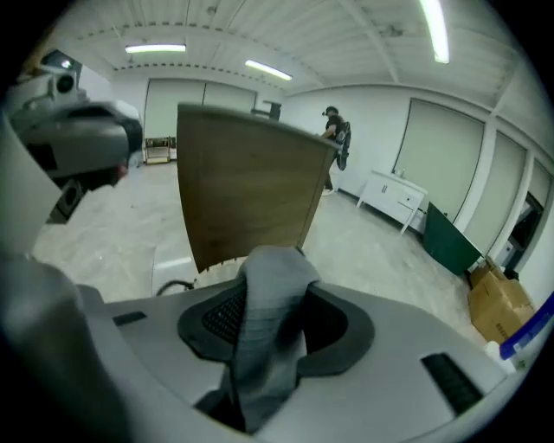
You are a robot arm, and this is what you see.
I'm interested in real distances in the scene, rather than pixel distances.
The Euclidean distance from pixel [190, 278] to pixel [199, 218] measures 23.3 inches.
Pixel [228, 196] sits 11.7 inches from the camera.
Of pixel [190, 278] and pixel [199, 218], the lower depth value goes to pixel [199, 218].
